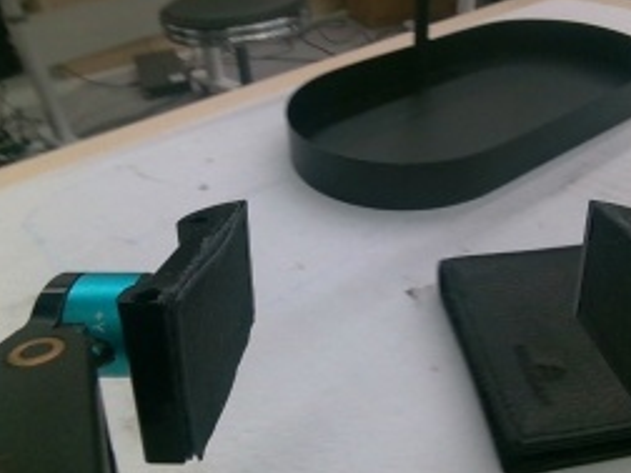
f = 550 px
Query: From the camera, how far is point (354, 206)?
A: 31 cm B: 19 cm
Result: A
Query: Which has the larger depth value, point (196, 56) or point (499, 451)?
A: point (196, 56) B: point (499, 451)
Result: A
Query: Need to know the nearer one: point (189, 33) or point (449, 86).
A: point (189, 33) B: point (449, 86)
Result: B
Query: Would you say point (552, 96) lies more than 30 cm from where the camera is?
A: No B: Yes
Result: B
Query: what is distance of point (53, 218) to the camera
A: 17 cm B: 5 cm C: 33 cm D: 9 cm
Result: C
